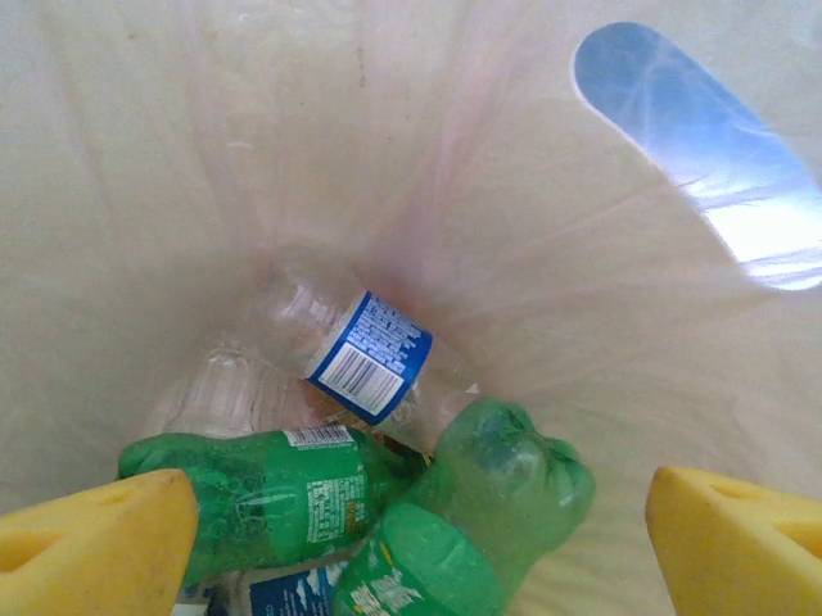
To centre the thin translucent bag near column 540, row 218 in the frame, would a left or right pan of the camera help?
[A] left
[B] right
[B]
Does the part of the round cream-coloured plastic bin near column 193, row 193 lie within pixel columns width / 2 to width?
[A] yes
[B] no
[B]
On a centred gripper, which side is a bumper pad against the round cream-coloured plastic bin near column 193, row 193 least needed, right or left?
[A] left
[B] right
[B]
